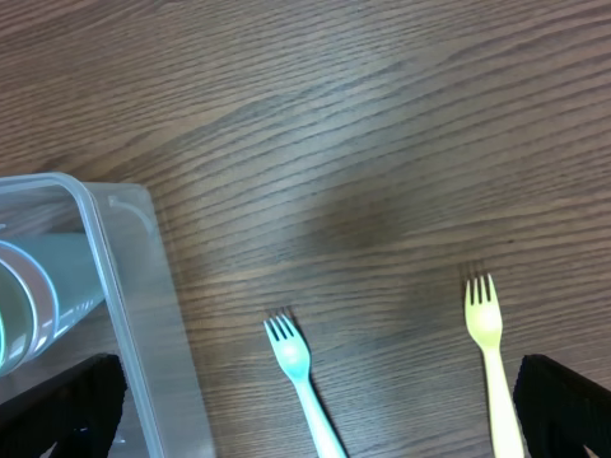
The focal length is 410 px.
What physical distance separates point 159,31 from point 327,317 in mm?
243

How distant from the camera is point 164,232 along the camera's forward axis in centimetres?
31.9

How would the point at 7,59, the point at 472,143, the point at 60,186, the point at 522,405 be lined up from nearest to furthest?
1. the point at 522,405
2. the point at 60,186
3. the point at 472,143
4. the point at 7,59

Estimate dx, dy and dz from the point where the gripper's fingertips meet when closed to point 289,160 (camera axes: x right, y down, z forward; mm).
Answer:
(-13, -84, 206)

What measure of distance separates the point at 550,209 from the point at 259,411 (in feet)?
0.89

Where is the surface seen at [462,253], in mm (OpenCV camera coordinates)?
(115, 18, 300)

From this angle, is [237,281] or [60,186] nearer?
[60,186]

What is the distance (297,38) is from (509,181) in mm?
180

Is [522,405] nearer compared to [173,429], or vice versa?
[522,405]

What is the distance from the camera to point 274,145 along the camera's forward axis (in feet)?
0.98

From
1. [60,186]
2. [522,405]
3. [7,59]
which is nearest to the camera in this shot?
[522,405]

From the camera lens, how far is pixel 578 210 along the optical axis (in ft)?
0.94

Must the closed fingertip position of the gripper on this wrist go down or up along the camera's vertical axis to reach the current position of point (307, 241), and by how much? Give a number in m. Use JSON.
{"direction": "up", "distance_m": 0.025}

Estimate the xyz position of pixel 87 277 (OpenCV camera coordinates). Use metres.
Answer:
(-0.147, 0.033, 0.280)

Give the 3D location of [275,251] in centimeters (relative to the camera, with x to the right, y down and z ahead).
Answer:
(-2.2, 1.7, 31.3)

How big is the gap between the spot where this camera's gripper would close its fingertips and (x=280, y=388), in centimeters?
25.4

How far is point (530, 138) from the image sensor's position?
283 mm

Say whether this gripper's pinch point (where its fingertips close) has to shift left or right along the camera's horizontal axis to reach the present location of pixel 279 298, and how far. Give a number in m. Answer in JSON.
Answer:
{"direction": "left", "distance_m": 0.022}

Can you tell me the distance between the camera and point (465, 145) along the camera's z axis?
0.29 m

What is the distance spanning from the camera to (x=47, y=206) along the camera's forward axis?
321 millimetres

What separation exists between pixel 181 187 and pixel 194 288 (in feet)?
0.26

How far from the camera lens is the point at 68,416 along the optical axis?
0.252 ft

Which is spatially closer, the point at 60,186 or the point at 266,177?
the point at 60,186

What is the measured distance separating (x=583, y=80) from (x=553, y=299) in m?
0.15

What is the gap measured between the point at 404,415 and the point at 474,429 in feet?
0.18

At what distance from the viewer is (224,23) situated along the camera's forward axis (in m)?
0.29

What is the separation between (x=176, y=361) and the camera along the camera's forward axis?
33.2cm
